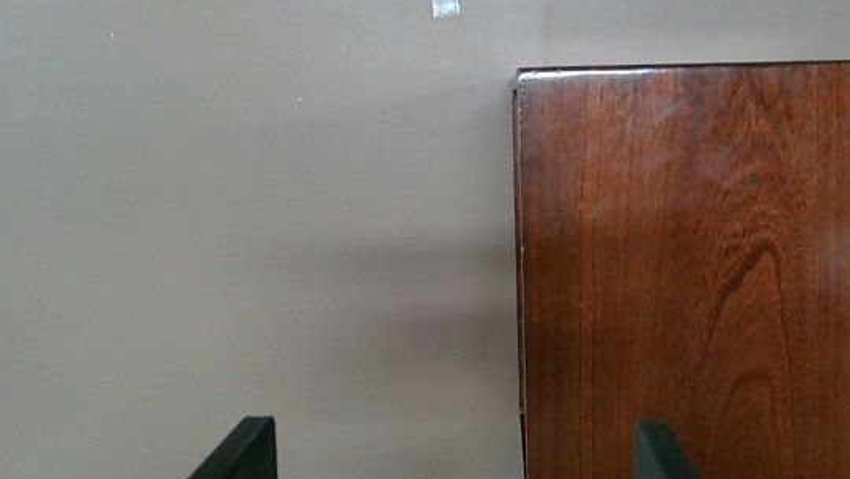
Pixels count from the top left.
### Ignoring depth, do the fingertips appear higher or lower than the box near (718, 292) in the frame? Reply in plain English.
In the frame, the fingertips appear lower than the box near (718, 292).

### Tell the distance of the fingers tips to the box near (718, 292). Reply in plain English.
Around 27.6 centimetres, I'd say.

